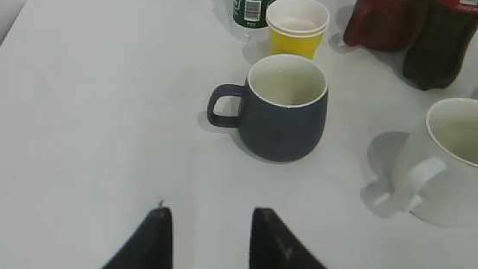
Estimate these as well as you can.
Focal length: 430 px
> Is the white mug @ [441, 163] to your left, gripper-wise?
No
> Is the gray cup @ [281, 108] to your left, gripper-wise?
No
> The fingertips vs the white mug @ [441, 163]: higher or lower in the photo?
Lower
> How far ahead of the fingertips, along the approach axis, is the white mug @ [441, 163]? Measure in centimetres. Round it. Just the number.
21
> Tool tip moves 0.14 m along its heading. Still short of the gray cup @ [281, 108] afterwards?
Yes
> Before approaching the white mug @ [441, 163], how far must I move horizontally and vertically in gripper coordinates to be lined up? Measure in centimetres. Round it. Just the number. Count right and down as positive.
[19, 8]
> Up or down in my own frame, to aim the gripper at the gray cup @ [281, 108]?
down
